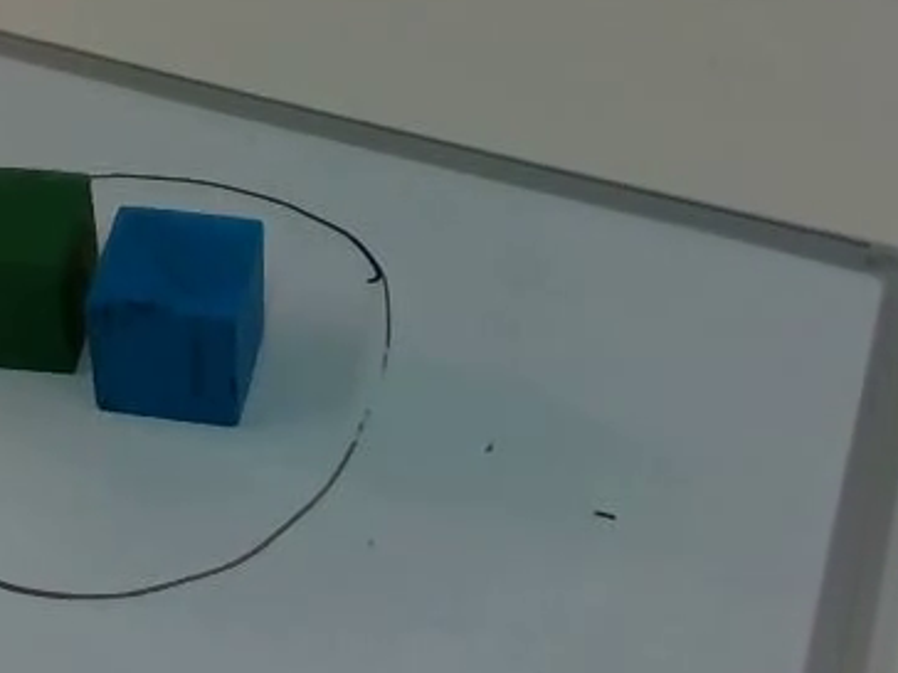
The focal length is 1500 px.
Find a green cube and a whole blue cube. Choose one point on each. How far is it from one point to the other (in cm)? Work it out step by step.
Green cube: pixel (3, 245), depth ≈ 48.2 cm
Whole blue cube: pixel (178, 274), depth ≈ 47.4 cm
Difference across the image ≈ 5.8 cm
Depth difference = 48.2 - 47.4 = 0.8 cm
Total distance = sqrt(difference across the image^2 + depth difference^2) = sqrt(5.8^2 + 0.8^2) = 5.9 cm
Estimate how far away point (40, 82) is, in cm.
63.1
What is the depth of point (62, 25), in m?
0.666
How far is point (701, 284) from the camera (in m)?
0.554
